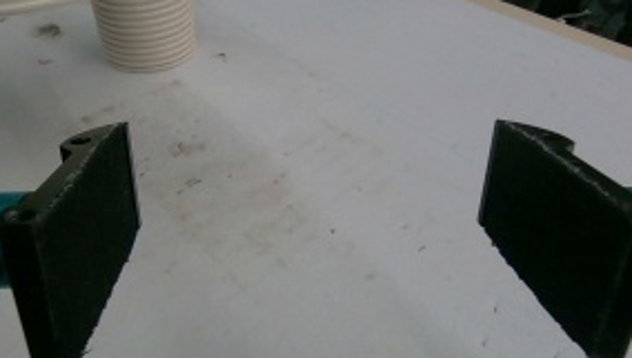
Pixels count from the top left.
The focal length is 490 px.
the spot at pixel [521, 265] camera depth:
0.103 metres
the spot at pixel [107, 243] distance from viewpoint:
0.092 metres
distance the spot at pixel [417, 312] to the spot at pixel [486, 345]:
0.030 metres
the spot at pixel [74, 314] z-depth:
0.076 metres
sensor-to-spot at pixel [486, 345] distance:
0.208 metres
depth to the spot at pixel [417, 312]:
0.217 metres
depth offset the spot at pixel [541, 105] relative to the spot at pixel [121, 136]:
0.243 metres
